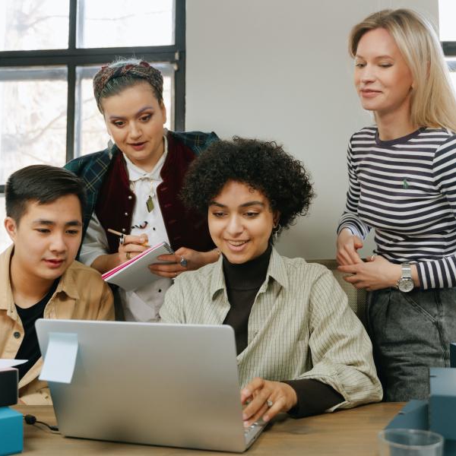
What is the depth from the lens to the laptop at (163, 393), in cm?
84.1
